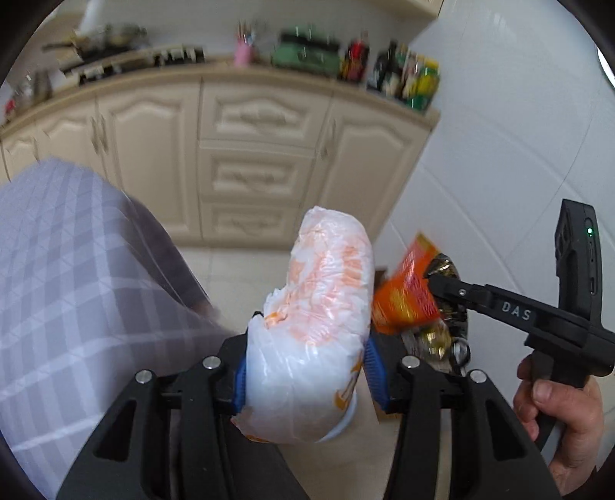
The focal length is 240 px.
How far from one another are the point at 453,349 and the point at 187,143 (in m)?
1.076

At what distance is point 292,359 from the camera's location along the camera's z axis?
86mm

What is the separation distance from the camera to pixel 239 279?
0.986 meters

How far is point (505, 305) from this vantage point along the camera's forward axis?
9.1 centimetres

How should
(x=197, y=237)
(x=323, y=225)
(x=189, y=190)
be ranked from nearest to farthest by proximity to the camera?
(x=323, y=225), (x=189, y=190), (x=197, y=237)

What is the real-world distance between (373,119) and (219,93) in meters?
0.511

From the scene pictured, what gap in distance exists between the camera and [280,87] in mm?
574

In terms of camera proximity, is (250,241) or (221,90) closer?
(221,90)

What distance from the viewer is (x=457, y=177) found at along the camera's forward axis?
25.34 inches

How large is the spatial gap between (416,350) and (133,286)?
0.697 metres

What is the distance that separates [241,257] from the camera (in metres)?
1.066

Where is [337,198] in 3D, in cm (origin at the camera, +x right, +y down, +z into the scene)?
(11.4, -23.6, 93.4)

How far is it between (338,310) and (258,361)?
4.0 centimetres

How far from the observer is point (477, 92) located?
0.477 metres

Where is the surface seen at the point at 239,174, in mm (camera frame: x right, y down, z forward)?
(-248, -294, 779)

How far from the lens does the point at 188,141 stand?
641 millimetres
